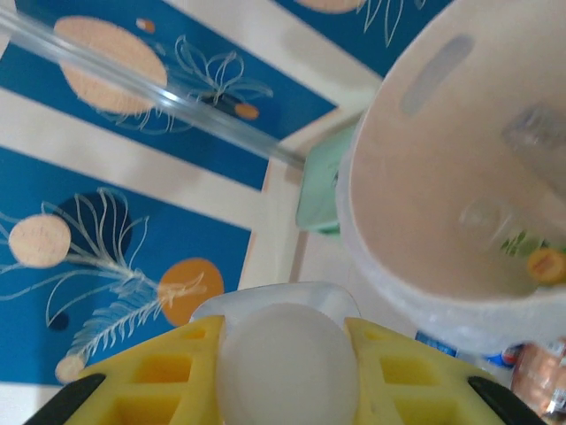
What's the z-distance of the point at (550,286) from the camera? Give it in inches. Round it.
11 inches
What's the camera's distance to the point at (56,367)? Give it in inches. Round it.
26 inches
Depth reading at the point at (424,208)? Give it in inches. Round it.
15 inches
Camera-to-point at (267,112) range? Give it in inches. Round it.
32 inches
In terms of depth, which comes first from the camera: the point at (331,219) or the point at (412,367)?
the point at (412,367)
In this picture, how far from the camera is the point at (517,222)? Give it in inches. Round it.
13 inches
